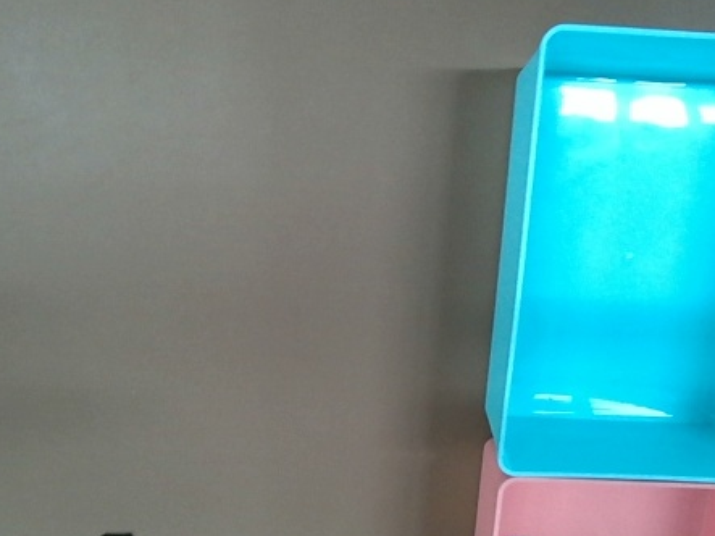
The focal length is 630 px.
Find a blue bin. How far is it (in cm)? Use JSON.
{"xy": [693, 168], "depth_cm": 52.4}
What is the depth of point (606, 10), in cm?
49.5
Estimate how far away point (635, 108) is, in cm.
51.3
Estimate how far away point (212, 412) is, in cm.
56.6
